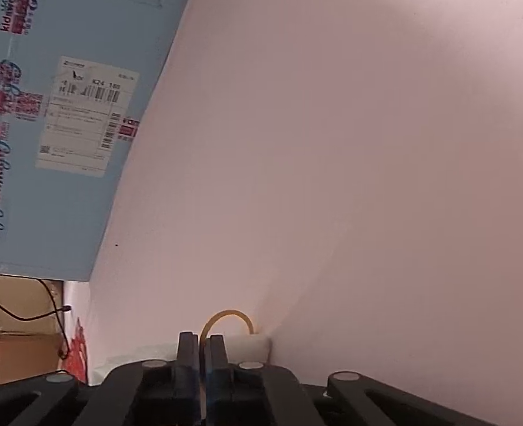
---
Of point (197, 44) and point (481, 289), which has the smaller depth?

point (481, 289)

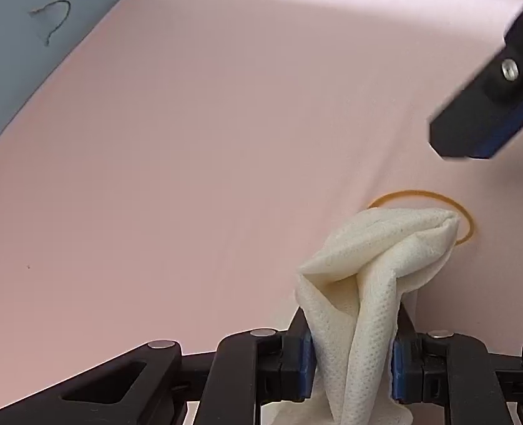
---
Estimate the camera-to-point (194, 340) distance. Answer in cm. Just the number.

19.0

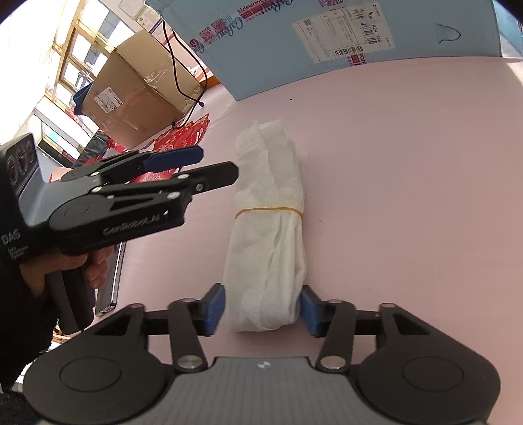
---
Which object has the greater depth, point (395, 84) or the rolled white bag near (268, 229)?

point (395, 84)

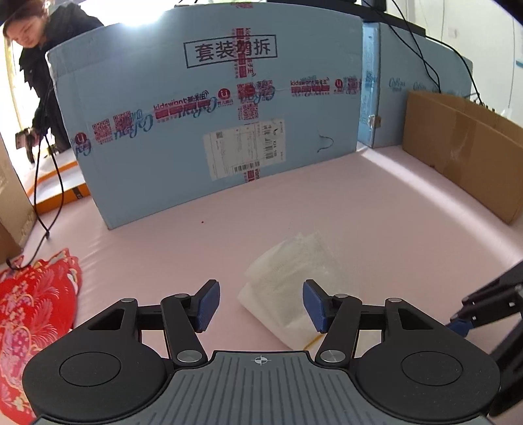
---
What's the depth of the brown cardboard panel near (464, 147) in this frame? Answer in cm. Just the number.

30.8

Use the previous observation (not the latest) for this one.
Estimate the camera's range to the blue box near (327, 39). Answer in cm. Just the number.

25.4

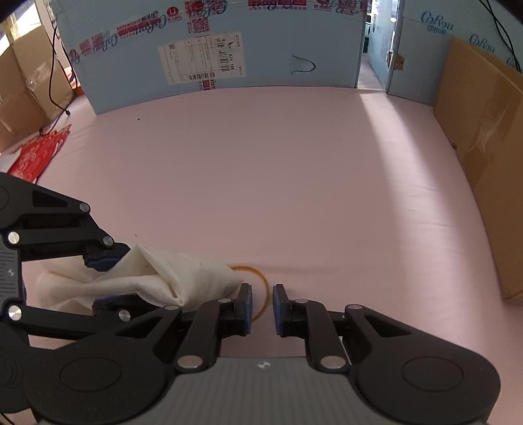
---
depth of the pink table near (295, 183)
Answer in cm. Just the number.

22.0

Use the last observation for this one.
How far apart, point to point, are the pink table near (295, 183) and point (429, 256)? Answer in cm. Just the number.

13.8

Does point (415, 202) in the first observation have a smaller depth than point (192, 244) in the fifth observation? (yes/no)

Yes

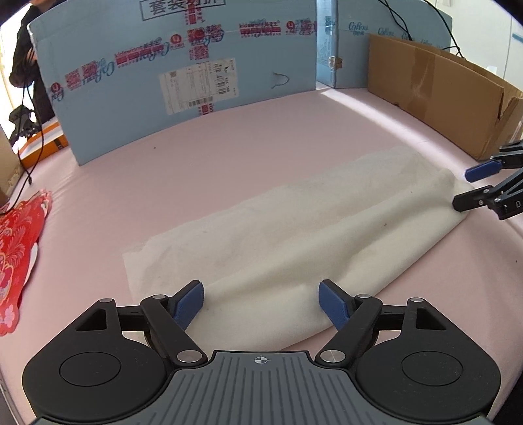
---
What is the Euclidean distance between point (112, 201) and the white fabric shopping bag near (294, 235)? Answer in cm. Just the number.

21.4

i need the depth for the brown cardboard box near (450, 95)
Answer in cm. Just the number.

26.1

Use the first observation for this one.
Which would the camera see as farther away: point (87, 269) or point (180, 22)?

point (87, 269)

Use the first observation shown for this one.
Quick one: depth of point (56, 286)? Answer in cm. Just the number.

77.0

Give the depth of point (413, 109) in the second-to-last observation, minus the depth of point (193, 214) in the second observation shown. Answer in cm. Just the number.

6.2

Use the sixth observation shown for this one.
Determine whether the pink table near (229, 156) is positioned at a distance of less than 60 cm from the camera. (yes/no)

Yes

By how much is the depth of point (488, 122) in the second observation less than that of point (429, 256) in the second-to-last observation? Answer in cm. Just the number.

3.4

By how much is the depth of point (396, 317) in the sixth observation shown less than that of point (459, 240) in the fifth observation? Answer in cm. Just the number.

9.1

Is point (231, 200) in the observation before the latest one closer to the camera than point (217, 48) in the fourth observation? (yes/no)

Yes

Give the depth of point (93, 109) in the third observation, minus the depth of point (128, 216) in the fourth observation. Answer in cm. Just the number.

29.3

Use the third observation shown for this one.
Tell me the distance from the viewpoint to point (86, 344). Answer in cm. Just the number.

5.2

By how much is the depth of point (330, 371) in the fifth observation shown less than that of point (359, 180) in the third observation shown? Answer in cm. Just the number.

13.9

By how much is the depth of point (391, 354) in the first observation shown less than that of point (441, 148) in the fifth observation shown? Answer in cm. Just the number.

11.0

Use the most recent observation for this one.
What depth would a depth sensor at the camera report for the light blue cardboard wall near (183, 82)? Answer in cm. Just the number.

32.5

